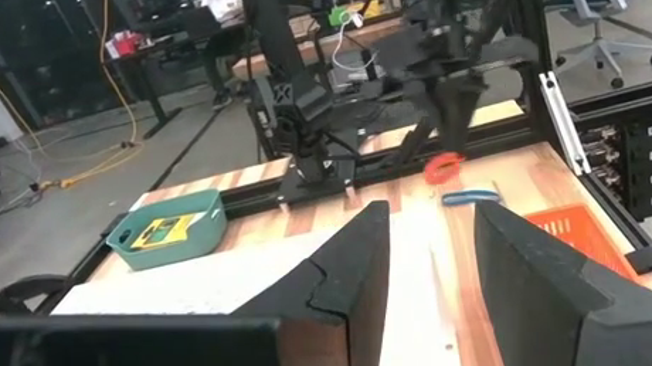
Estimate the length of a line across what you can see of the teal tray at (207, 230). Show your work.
Actual size ≈ 16.3 cm
Opposite edges: (110, 246), (224, 218)
Size in pixels = √((224 − 110)² + (246 − 218)²) = 117 px
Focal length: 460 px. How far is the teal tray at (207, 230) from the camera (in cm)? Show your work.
Distance from the camera = focal length × actual size / size in pixels = 460 × 16.3 / 117 = 64.1 cm
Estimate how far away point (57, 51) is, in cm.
429.1
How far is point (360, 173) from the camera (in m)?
0.721
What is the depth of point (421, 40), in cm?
39.8
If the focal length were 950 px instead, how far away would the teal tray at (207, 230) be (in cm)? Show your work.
Distance from the camera = focal length × actual size / size in pixels = 950 × 16.3 / 117 = 132.4 cm
